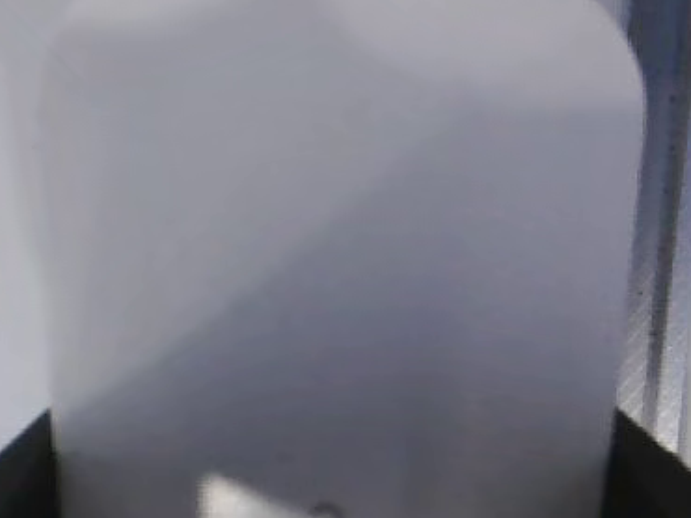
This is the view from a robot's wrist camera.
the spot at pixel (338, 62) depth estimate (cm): 9.3
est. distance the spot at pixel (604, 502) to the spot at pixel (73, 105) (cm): 7.1
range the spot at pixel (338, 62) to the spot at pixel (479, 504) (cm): 5.1
